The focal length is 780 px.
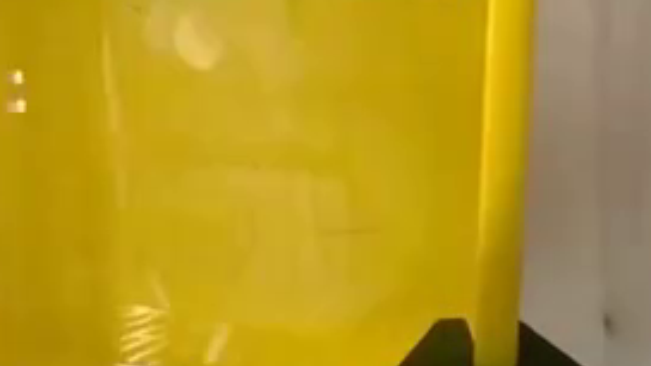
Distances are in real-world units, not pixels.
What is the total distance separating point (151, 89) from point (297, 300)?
0.062 meters

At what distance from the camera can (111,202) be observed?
8.06 inches

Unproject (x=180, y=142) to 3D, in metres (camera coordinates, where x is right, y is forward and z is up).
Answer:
(-0.034, 0.196, 0.010)

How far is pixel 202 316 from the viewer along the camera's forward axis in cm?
19.9

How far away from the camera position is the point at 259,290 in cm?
19.2

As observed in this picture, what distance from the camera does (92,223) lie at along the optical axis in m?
0.207

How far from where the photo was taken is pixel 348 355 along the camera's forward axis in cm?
18.4

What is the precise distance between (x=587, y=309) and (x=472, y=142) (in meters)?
0.077

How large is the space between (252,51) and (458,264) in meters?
0.068

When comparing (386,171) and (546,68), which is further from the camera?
(546,68)

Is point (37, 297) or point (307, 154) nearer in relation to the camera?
point (307, 154)

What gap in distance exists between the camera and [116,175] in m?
0.203

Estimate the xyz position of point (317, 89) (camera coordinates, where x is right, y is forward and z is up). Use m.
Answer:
(-0.001, 0.180, 0.021)

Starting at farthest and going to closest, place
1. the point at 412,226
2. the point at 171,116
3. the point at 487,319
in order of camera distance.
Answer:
1. the point at 171,116
2. the point at 412,226
3. the point at 487,319

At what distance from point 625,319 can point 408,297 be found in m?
0.077

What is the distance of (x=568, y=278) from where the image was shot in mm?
212

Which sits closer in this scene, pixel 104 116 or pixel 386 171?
pixel 386 171

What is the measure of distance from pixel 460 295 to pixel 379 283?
1.9cm

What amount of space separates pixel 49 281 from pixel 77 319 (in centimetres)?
1.2

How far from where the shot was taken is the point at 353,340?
18.3 cm

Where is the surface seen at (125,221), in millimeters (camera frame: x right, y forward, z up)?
(-50, 204, -10)

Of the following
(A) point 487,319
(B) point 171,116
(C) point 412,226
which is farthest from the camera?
(B) point 171,116

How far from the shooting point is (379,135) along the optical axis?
0.575 ft
